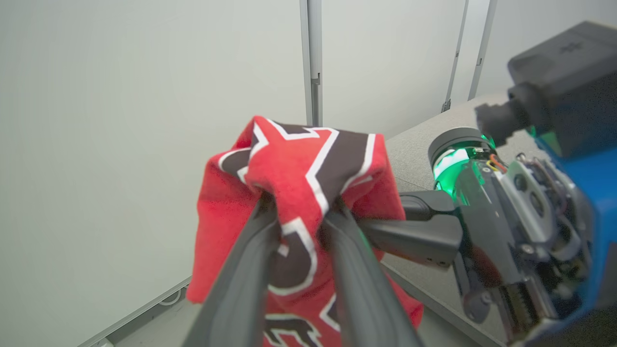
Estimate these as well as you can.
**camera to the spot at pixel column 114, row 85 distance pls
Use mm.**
Looks like 387mm.

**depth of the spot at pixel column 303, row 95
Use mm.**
Approximately 678mm.

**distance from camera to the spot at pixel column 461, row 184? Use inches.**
It's roughly 5.2in from the lens.

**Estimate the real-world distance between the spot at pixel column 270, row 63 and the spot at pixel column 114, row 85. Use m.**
About 0.318m, straight-line.

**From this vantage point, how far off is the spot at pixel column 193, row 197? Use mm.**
I'd say 543mm.

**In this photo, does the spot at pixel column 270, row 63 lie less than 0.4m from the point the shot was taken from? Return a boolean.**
false

